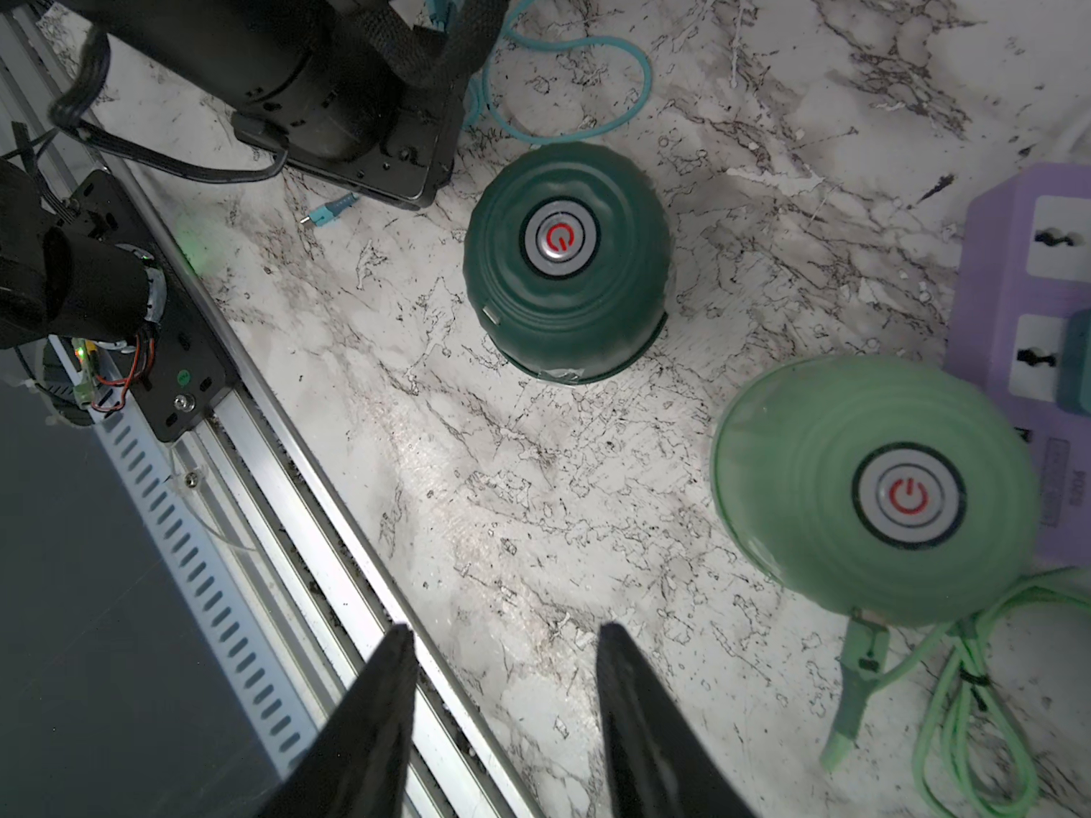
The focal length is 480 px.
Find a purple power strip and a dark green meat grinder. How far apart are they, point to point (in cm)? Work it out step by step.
Purple power strip: pixel (1060, 262), depth ≈ 20.8 cm
Dark green meat grinder: pixel (566, 262), depth ≈ 16.9 cm
Difference in the image plane ≈ 21.9 cm
Depth difference = 20.8 - 16.9 = 3.9 cm
Distance = √(difference in the image plane² + depth difference²) = √(21.9² + 3.9²) = 22.2 cm
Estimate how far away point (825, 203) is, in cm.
25.9
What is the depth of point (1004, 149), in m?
0.242
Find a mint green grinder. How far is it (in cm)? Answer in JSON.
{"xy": [872, 486], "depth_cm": 14.6}
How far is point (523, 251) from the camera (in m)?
0.173
